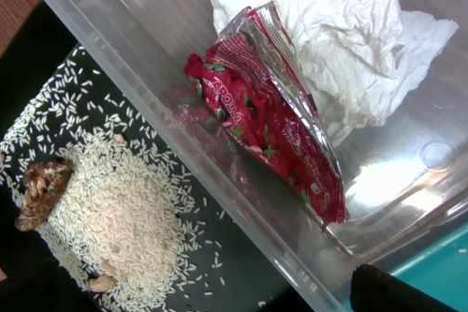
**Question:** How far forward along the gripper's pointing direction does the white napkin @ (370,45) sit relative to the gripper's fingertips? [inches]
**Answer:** 4.1in

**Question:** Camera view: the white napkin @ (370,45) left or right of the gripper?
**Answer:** right

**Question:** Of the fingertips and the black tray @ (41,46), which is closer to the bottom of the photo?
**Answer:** the fingertips

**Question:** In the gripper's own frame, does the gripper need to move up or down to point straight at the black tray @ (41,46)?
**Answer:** up

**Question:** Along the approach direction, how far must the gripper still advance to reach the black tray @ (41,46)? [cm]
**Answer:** 17.4cm

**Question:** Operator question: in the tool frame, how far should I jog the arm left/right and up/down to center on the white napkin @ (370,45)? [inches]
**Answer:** 3.5in right, 2.4in up

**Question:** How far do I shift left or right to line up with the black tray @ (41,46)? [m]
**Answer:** 0.125m left

